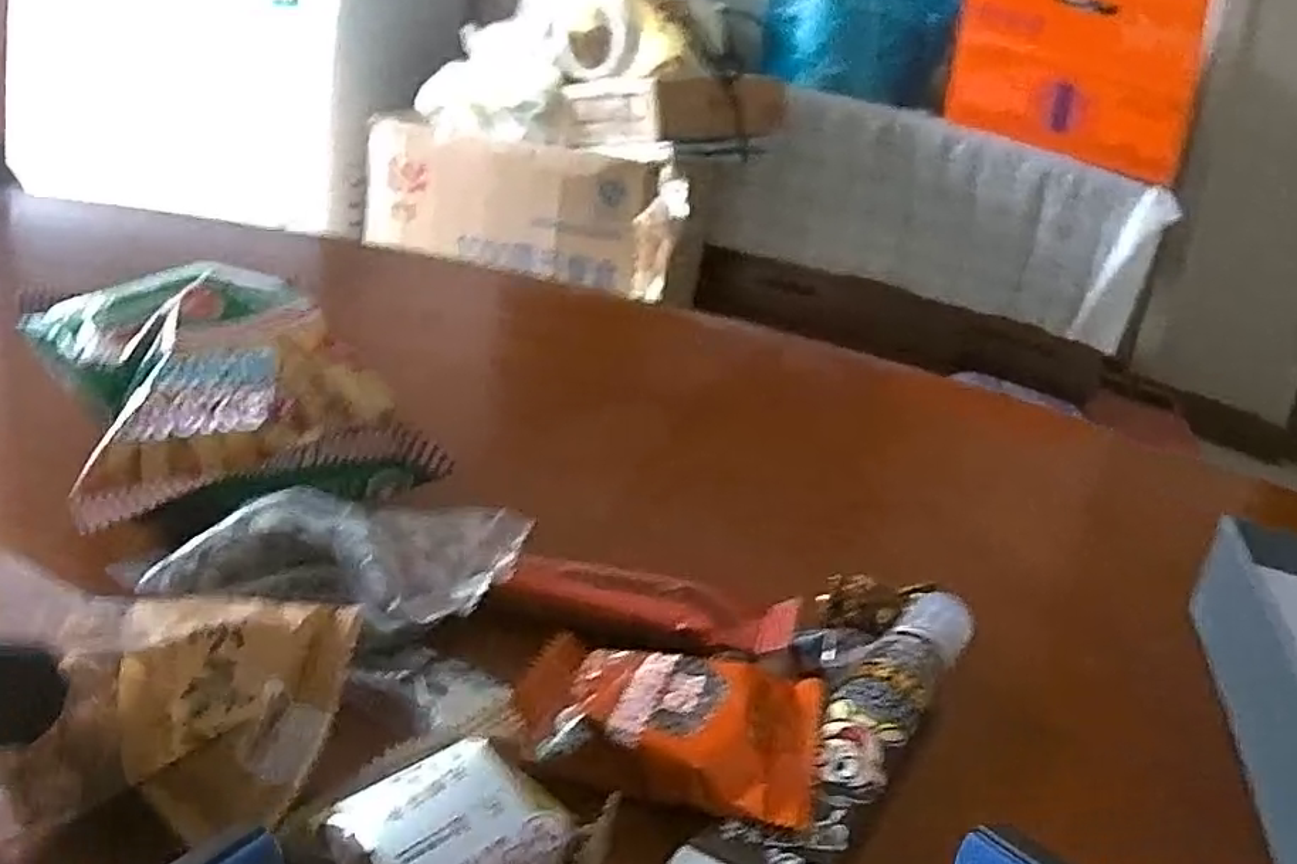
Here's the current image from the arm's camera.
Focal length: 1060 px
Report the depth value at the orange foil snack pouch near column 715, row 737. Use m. 0.256 metres or so.
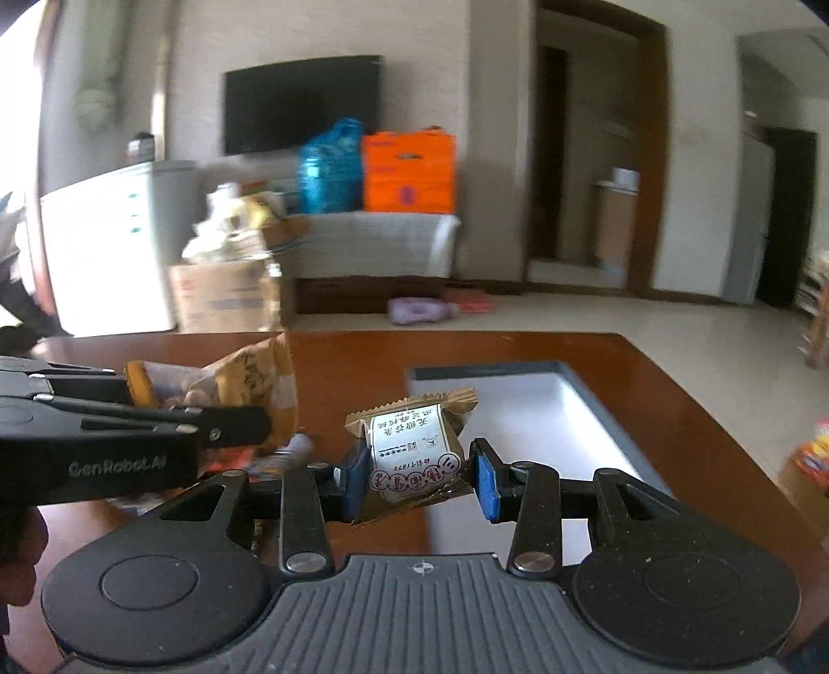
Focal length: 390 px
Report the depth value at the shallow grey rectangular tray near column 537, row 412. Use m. 0.405 metres or so.
